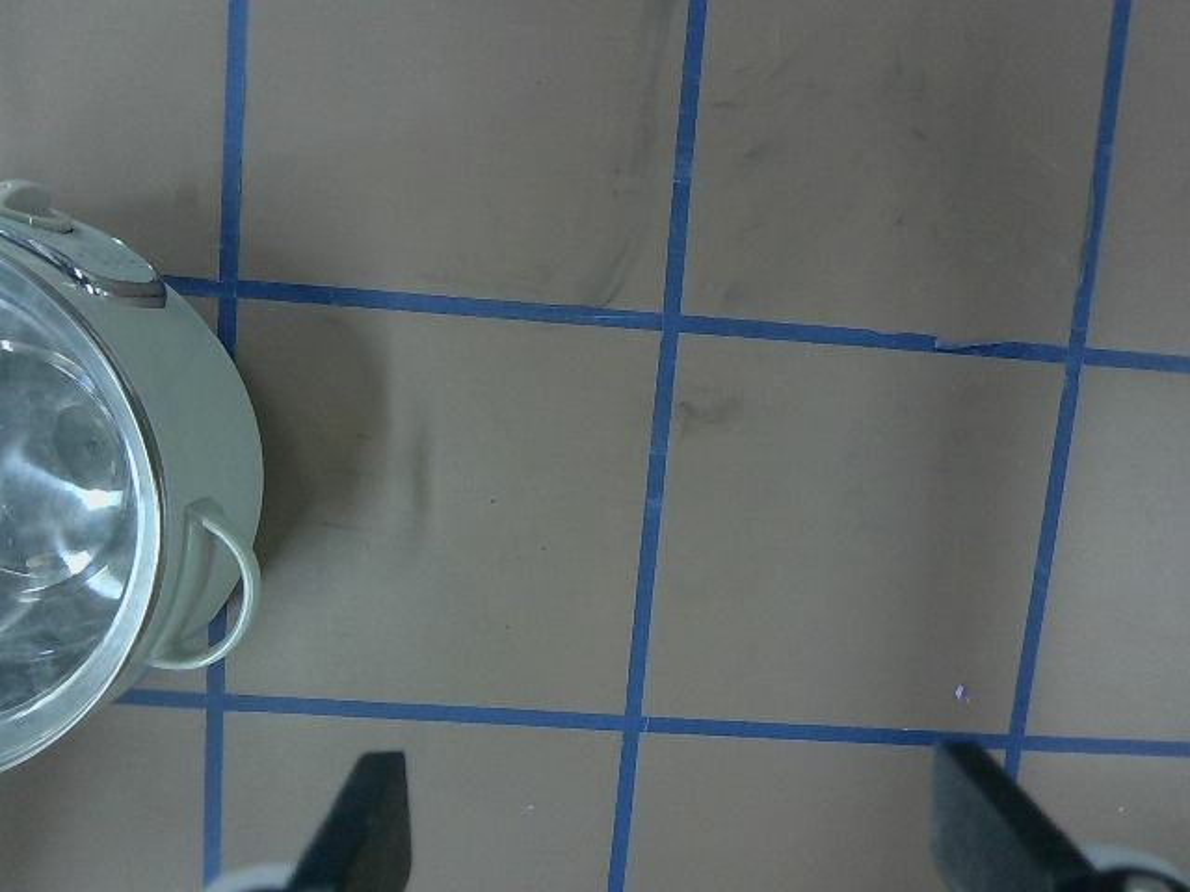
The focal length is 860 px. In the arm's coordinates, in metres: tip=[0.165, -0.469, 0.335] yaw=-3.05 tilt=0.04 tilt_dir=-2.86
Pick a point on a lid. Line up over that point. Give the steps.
Lid: pixel (80, 500)
Going straight down, the gripper lands at: (596, 498)
Gap right in the image: about -0.267 m
Gap up in the image: about 0.010 m
Image right, in the arm's axes = (cos(yaw), sin(yaw)) = (cos(-3.05), sin(-3.05)) = (-0.996, -0.091)
Image up, in the arm's axes = (-sin(yaw), cos(yaw)) = (0.091, -0.996)
Move = gap right * image right + gap up * image up = -0.267 * (-0.996, -0.091) + 0.010 * (0.091, -0.996) = (0.267, 0.014) m
New position = tip + move = (0.165, -0.469) + (0.267, 0.014) = (0.432, -0.455) m
Length of the move = sqrt(0.267^2 + 0.014^2) = 0.267 m
Lined up before moving (within 0.02 m)? 0.267 >= 0.02, so no
